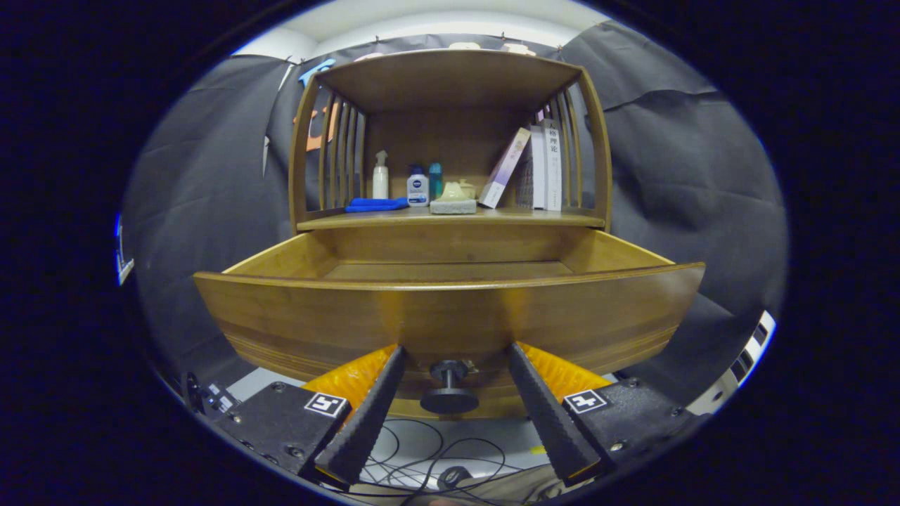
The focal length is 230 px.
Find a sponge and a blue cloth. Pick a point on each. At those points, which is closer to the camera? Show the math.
Sponge: pixel (451, 206), depth ≈ 33.2 cm
Blue cloth: pixel (361, 204), depth ≈ 50.5 cm
Comparison: 33.2 < 50.5
Closer to the camera: sponge
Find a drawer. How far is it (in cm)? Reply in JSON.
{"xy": [448, 289], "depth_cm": 12.1}
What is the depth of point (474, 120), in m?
0.568
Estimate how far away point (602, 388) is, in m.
0.064
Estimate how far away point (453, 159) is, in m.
0.611
